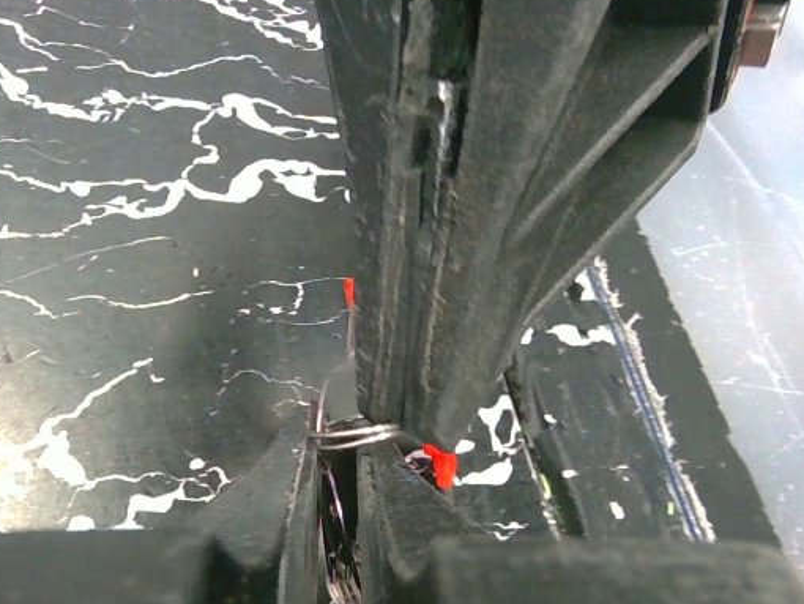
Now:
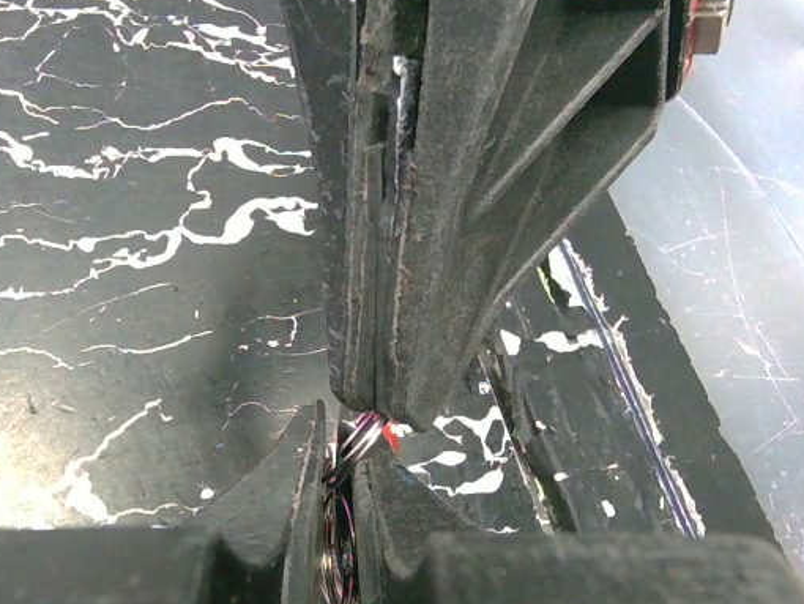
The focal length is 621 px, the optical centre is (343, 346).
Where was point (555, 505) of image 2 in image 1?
[562, 504]
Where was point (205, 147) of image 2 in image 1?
[214, 101]
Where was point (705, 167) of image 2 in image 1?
[717, 176]
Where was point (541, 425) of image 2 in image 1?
[551, 418]
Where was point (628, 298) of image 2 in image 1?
[641, 297]
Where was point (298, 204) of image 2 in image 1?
[310, 169]
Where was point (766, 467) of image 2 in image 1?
[774, 479]
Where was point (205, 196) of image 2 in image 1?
[212, 151]
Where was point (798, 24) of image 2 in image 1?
[803, 50]
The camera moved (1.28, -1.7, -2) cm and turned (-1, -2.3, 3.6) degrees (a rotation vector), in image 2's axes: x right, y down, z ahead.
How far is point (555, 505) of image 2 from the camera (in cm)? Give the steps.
Same point in image 1: (562, 504)
Lens distortion: small
With the camera's turn undone = (562, 504) rotated by (1, 2.3, -3.6) degrees = (599, 480)
Parallax in x = 599 - 555 = 44 px
Pixels from centre = 599 - 343 = 256 px
Depth = (focal length * move right - pixels from centre * move ahead) / parallax = (621 * 1.28 - 256 * (-2)) / 44 = (794.88 - (-512)) / 44 = 1306.88 / 44 = 29.7 cm
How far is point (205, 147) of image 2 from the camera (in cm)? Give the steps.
Same point in image 1: (214, 101)
Lens distortion: small
With the camera's turn undone = (214, 101) rotated by (1, 2.3, -3.6) degrees = (224, 98)
Parallax in y = 98 - 147 = -49 px
Pixels from centre = 98 - 346 = -248 px
Depth = (focal length * move down - pixels from centre * move ahead) / parallax = (621 * (-1.7) - (-248) * (-2)) / (-49) = (-1055.7 - 496) / (-49) = -1551.7 / (-49) = 31.7 cm
